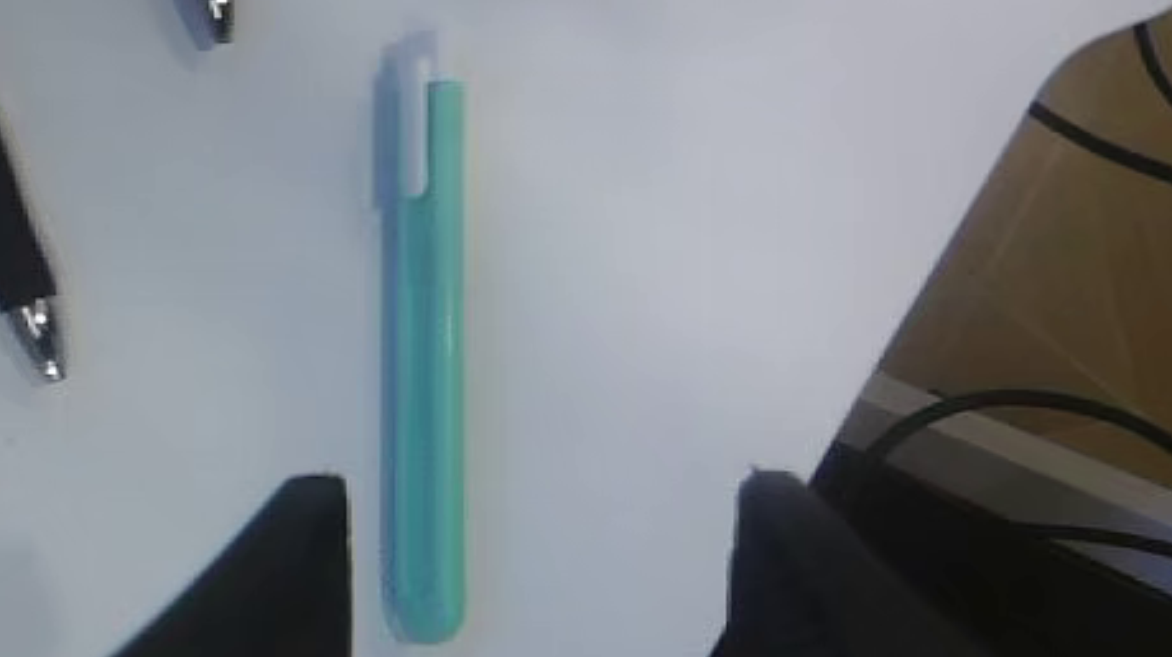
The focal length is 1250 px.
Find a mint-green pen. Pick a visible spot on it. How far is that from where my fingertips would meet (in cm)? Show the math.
Where the fingertips would meet: pixel (544, 562), depth ≈ 12.0 cm
Mint-green pen: pixel (426, 197), depth ≈ 26.4 cm
Ahead = object depth − fingertip depth = 26.4 − 12.0 = 14.4 cm
Right of the fingertips ≈ -2.2 cm
Down from the fingertips ≈ -3.9 cm
Straight-line distance = √(ahead² + right² + down²) = √(14.4² + (-2.2)² + (-3.9)²) = 15.1 cm
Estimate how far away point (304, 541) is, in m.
0.10
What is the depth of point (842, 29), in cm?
31.0
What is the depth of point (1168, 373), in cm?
120.1
